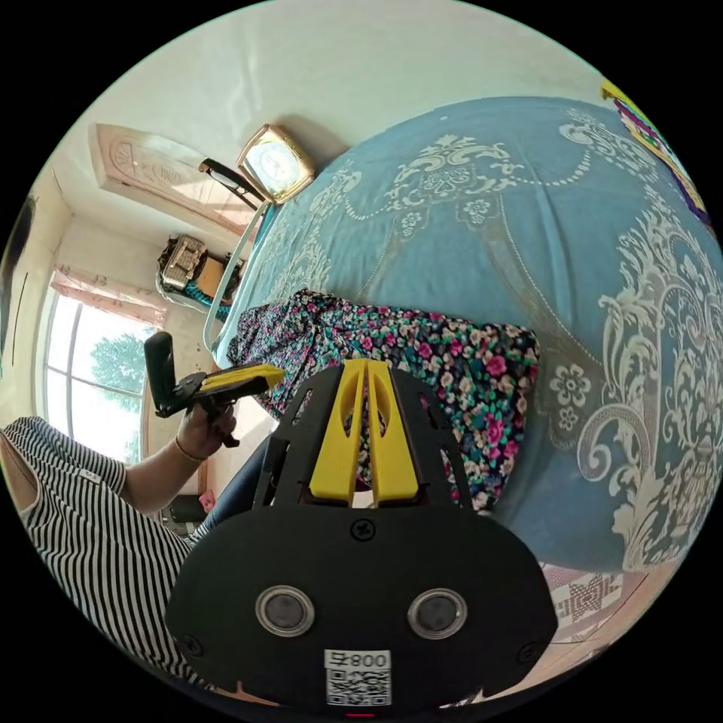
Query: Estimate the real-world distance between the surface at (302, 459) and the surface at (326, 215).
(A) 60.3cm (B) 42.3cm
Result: A
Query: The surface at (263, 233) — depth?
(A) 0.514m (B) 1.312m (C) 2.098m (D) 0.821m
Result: D
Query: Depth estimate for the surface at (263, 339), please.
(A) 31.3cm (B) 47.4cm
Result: B
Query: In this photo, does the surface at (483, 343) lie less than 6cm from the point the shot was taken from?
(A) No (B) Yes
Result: A
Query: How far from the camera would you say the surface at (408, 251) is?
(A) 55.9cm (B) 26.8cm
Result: B
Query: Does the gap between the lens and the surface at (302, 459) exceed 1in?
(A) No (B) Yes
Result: B
